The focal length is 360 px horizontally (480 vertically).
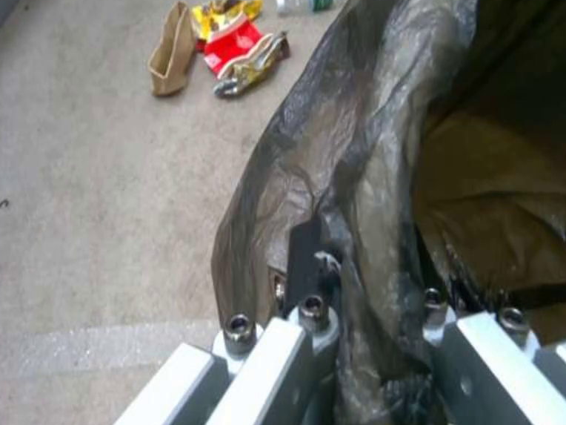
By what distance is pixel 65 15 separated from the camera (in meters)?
0.924

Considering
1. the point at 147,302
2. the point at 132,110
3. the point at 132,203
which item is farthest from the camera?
the point at 132,110

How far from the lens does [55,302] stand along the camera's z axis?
472 millimetres

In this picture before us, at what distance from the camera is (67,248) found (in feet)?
1.704

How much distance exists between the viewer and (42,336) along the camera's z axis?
44.7cm

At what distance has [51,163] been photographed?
621 millimetres

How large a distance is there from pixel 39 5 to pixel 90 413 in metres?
0.904

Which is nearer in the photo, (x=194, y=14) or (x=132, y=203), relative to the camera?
(x=132, y=203)

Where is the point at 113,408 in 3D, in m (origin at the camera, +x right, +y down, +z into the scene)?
(-0.184, 0.160, 0.393)

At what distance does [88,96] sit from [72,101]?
2.9cm

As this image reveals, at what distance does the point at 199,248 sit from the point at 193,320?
86 millimetres

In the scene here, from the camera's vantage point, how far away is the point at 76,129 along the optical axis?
2.191ft

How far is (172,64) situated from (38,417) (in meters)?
0.497

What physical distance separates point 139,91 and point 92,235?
0.281m

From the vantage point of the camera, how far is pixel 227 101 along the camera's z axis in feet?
2.254

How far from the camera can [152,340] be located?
0.433m

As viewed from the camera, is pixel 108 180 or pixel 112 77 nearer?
pixel 108 180

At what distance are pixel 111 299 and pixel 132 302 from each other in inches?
1.14

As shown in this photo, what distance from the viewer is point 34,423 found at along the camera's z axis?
391 millimetres

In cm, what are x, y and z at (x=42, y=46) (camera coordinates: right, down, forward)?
(-54.9, -28.5, 84.6)

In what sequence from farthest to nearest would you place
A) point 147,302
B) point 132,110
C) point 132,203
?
point 132,110, point 132,203, point 147,302

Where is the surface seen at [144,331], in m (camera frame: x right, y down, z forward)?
(-0.168, 0.109, 0.441)

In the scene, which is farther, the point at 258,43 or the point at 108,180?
the point at 258,43
